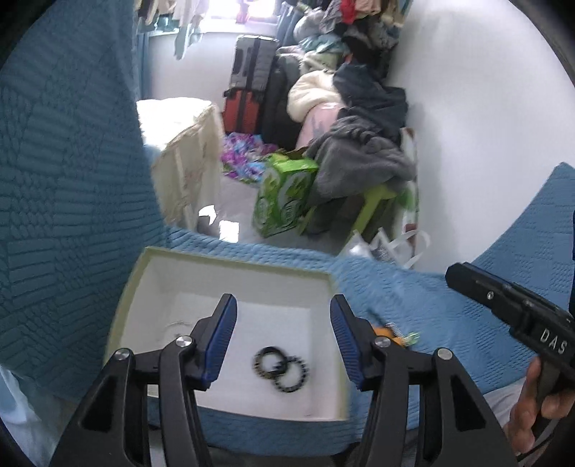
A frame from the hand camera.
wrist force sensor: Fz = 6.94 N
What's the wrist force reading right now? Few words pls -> 6.94 N on Fz
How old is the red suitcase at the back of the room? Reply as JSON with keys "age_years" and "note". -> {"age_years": null, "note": "can't tell the age from a photo"}
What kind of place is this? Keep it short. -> A cluttered room indoors
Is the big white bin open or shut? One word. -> Open
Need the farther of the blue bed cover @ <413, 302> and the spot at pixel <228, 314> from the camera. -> blue bed cover @ <413, 302>
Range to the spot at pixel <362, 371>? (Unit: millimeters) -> 66
